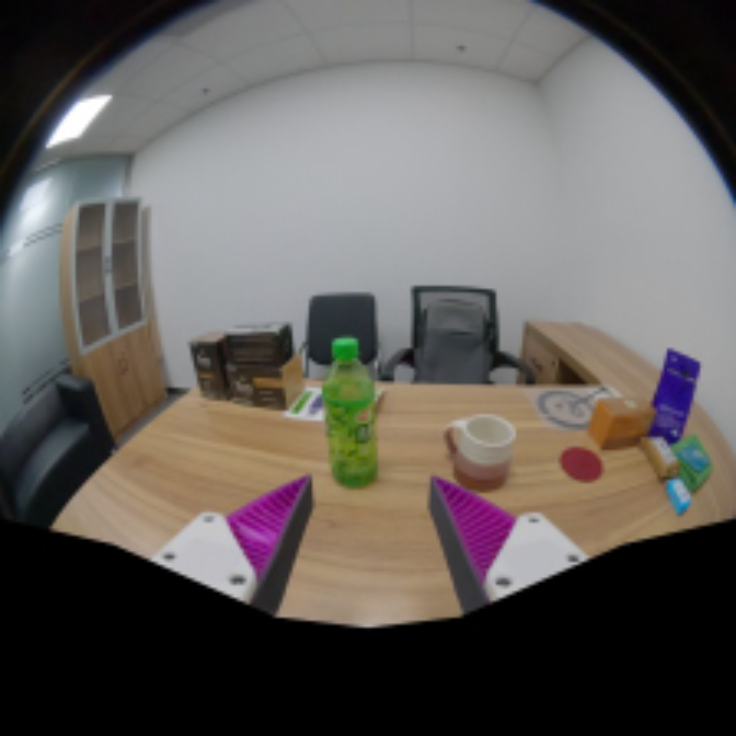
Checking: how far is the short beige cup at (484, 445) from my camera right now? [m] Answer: Roughly 0.376 m from the viewpoint.
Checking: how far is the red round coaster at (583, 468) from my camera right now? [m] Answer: Roughly 0.400 m from the viewpoint.
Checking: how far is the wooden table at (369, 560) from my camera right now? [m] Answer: Roughly 0.310 m from the viewpoint.
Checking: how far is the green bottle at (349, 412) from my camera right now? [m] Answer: Roughly 0.386 m from the viewpoint.
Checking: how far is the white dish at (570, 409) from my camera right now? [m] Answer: Roughly 0.574 m from the viewpoint.
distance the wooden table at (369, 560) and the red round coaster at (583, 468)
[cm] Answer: Straight line: 41.7 cm.
